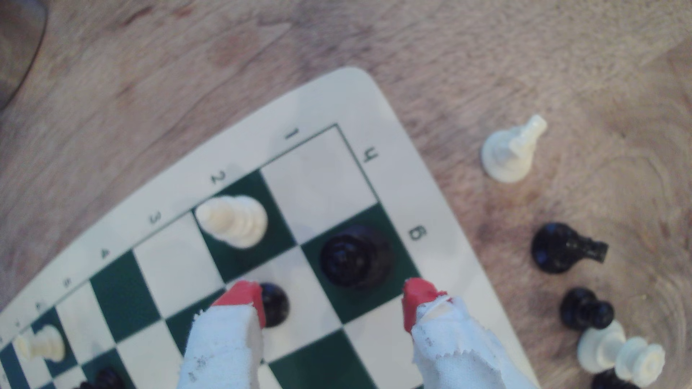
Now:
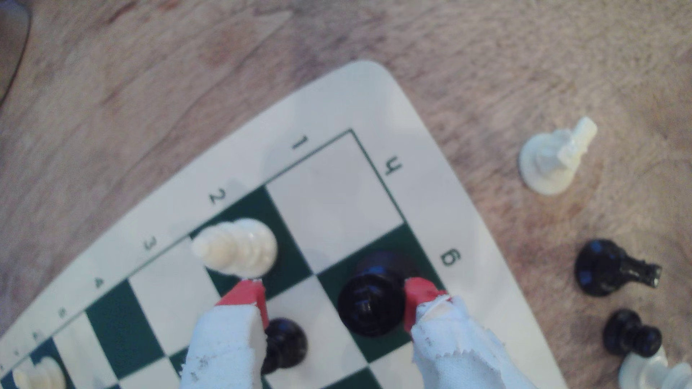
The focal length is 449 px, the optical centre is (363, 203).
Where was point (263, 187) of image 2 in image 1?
[258, 170]
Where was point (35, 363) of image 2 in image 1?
[36, 332]
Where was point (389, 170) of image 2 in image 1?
[367, 158]
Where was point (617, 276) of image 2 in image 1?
[568, 253]
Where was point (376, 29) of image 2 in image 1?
[363, 41]
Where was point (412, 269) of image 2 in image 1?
[383, 241]
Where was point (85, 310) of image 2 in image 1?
[90, 279]
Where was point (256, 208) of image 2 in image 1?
[251, 188]
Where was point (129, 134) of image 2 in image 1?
[142, 123]
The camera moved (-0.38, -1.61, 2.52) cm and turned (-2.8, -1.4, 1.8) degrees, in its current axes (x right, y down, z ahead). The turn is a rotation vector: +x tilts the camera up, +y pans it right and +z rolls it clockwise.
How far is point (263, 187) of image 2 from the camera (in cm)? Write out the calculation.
Match in image 1: (258, 170)
Lens distortion: small
Without the rotation = (258, 170) rotated by (2.8, 1.4, -1.8) degrees = (268, 151)
Shift in y = 151 − 187 = -36 px
Pixels from centre = 151 − 203 = -52 px
Depth = (focal length × move down − pixels from centre × move ahead) / shift = (449 × (-1.61) − (-52) × 2.52) / (-36) = (-722.89 − (-131.04)) / (-36) = -591.85 / (-36) = 16.4 cm
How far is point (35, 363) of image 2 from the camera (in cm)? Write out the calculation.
Match in image 1: (36, 332)
Lens distortion: too large to triangulate
Estimated depth ≈ 16.7 cm
